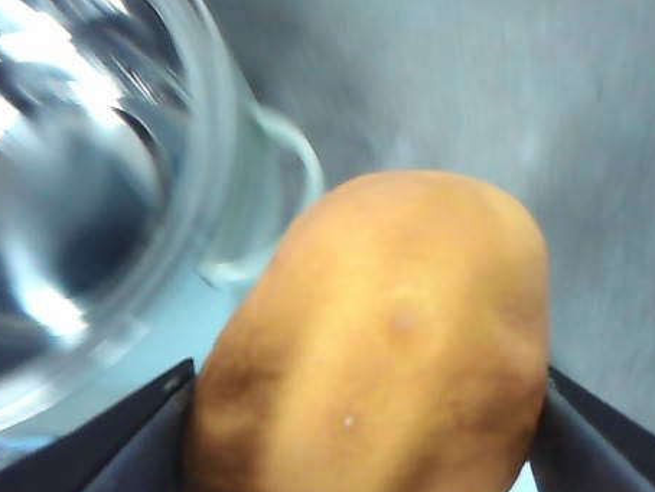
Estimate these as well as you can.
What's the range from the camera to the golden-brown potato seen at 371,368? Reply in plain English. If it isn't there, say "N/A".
The z-distance from the camera to the golden-brown potato seen at 371,368 is 9.2 centimeters.

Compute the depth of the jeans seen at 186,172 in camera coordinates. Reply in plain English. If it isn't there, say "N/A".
N/A

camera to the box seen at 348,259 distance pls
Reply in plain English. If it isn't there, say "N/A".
N/A

